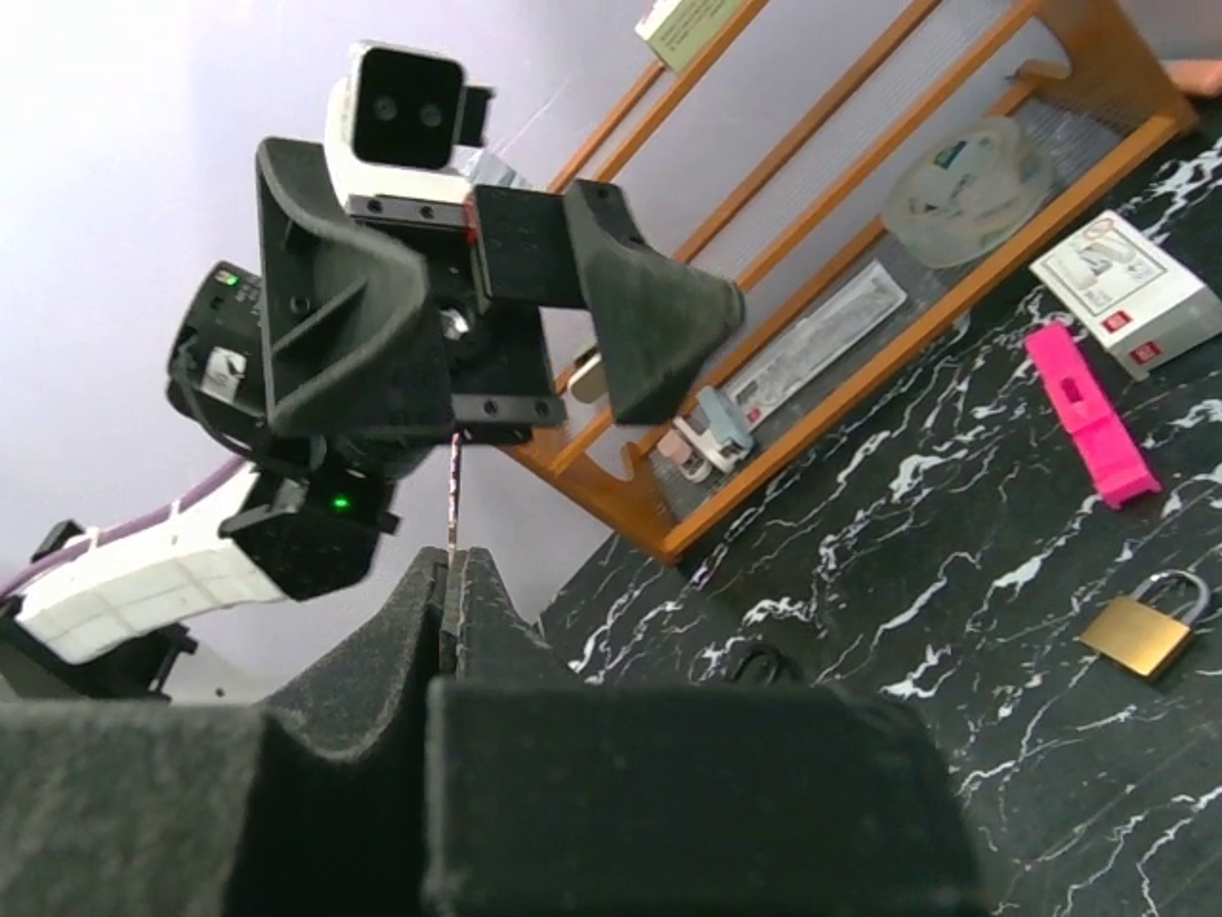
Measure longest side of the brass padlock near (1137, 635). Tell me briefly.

Looks like 6.0 centimeters.

